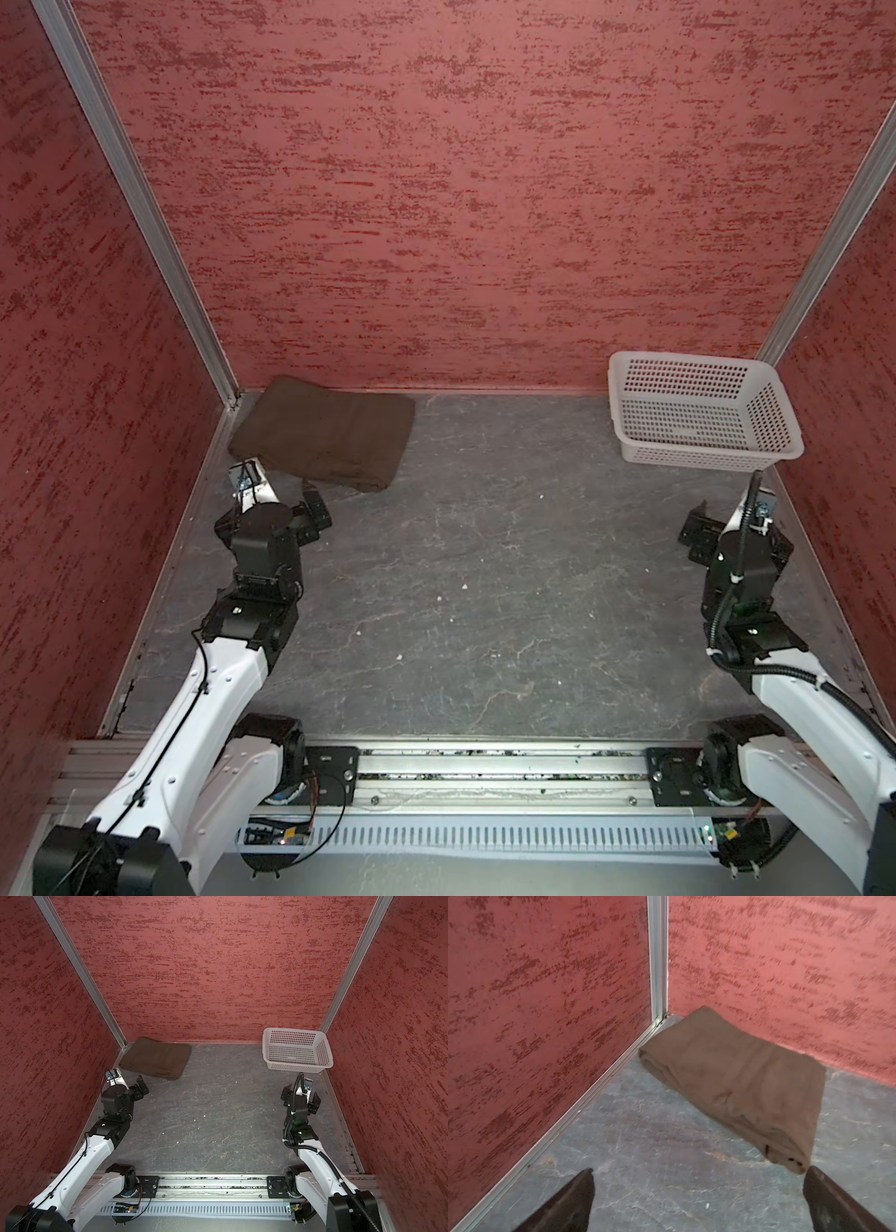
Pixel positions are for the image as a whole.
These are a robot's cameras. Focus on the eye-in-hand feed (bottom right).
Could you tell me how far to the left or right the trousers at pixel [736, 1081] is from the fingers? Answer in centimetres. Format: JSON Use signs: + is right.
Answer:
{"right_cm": 7.6}
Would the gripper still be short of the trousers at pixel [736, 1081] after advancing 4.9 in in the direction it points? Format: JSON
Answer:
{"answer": true}
